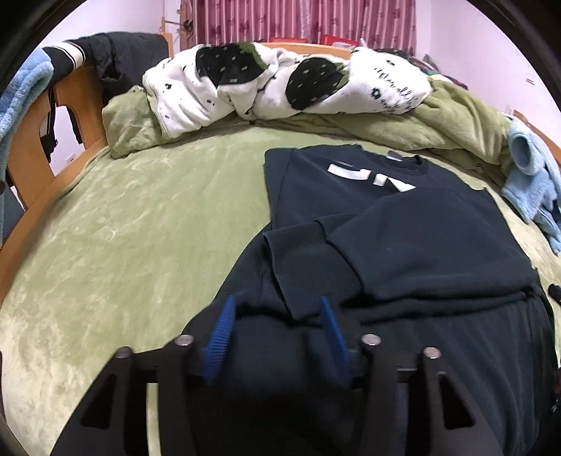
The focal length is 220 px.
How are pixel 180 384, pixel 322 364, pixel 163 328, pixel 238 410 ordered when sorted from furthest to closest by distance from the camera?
pixel 163 328 > pixel 322 364 > pixel 238 410 > pixel 180 384

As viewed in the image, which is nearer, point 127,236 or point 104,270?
point 104,270

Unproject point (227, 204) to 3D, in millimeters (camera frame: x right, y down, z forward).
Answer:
(-65, -52, 272)

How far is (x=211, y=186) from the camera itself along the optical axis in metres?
0.302

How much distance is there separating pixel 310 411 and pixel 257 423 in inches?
1.47

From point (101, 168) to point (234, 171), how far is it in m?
0.386

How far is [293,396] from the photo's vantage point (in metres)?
0.123

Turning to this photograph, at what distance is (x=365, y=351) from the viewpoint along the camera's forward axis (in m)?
0.067

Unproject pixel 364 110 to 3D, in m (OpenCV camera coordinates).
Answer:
(0.195, -0.300, 0.389)

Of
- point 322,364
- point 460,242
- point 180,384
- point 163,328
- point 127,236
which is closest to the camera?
point 180,384

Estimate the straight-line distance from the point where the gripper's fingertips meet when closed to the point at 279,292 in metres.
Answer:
0.034

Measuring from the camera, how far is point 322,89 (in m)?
0.368

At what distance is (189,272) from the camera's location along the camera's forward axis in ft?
0.662

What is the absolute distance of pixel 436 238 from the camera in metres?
0.192

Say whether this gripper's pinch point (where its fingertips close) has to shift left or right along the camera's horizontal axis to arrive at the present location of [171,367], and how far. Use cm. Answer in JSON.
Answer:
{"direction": "left", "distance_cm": 3.5}

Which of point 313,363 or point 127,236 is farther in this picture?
point 127,236

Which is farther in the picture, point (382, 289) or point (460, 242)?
point (460, 242)

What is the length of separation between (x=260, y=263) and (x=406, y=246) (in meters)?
0.139

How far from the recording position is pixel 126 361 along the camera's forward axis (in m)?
0.057

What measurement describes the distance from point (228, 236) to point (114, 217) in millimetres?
202

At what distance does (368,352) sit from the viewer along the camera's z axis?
0.215ft

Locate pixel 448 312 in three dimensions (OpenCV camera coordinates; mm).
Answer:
(173, 68, 159)

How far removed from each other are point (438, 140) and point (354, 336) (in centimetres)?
57.6

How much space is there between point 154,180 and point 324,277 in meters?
0.331

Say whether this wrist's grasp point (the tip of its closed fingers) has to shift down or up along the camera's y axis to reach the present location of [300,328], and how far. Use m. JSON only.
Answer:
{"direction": "down", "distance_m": 0.032}

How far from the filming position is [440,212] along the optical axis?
0.697 ft

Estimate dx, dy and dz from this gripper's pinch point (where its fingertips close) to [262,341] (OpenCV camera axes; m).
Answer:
(-0.011, 0.040, 0.023)
